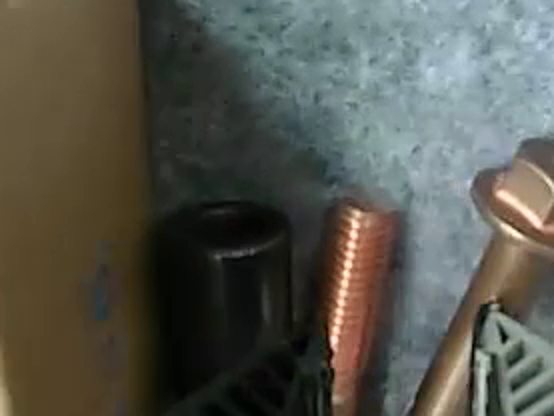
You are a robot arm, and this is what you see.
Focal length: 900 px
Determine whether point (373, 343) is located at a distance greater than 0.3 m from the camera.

No.

